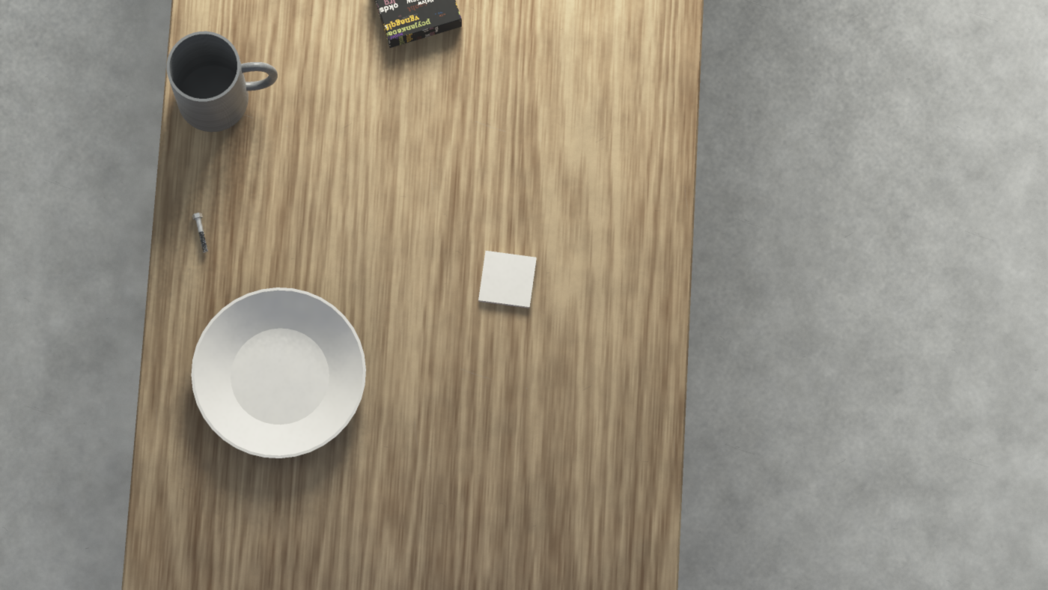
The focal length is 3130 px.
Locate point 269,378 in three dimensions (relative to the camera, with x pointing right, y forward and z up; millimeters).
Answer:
(-274, 3385, -90)

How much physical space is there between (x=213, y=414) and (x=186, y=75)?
1.260 feet

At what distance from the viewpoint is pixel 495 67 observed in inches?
136.73

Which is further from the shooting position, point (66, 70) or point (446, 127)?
point (66, 70)

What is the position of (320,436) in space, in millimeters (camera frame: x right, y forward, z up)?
(-218, 3354, -151)

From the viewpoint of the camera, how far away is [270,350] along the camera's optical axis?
133.54 inches

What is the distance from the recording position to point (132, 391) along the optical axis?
410.3 centimetres

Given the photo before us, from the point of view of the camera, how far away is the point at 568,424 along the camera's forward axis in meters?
3.380

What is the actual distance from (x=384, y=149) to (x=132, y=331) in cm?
79.1

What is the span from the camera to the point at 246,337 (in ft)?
11.134

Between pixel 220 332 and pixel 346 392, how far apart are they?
0.152 meters

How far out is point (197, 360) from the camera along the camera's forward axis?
11.054ft

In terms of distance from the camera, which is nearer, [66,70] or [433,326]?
[433,326]

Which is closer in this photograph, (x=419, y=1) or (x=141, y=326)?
(x=419, y=1)

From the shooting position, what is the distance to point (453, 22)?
3.460 metres

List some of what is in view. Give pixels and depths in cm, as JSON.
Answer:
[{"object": "bolt", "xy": [200, 230], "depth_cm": 341.9}, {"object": "plate", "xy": [278, 373], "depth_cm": 338.6}]

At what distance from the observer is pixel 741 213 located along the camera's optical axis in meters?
4.166

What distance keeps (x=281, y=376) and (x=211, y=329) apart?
0.298ft
